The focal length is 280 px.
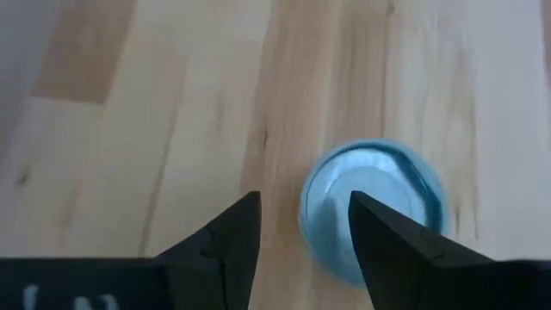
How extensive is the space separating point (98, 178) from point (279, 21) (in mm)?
154

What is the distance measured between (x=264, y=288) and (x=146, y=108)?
0.426 feet

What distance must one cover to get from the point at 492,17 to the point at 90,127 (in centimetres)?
27.7

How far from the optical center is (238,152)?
169mm

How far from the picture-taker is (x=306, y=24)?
7.51 inches

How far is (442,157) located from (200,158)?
0.146m

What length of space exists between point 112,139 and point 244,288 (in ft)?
0.462

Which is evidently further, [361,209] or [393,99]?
[393,99]

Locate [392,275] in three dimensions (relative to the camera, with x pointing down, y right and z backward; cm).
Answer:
(3.1, 3.1, -7.4)

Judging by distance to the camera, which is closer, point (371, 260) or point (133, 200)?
point (371, 260)

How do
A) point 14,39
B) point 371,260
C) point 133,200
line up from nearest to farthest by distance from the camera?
point 371,260, point 133,200, point 14,39

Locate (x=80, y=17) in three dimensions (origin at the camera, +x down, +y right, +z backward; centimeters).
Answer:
(-9.8, -13.8, -19.3)

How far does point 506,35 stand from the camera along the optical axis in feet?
0.615

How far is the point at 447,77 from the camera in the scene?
0.591 ft

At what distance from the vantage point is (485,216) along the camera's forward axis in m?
0.159

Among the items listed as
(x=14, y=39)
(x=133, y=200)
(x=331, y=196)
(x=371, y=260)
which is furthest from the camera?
(x=14, y=39)

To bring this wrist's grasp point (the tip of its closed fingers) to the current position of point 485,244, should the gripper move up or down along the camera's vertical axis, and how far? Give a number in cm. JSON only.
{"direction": "down", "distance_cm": 3.0}

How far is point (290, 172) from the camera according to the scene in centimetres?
16.6

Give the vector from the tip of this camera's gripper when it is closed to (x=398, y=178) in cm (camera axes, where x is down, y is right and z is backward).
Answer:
(-0.8, 4.9, -2.9)

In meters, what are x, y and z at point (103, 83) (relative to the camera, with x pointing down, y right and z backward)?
(-0.049, -0.114, -0.181)

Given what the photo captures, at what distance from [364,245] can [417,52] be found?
0.495 feet

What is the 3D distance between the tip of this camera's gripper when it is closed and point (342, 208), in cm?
3.3

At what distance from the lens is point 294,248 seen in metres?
0.156

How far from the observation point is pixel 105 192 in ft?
0.539

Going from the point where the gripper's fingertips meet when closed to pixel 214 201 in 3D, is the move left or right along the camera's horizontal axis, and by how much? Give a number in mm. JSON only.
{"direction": "left", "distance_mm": 47}

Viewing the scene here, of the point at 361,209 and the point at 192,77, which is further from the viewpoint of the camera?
the point at 192,77

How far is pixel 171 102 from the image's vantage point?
0.582ft
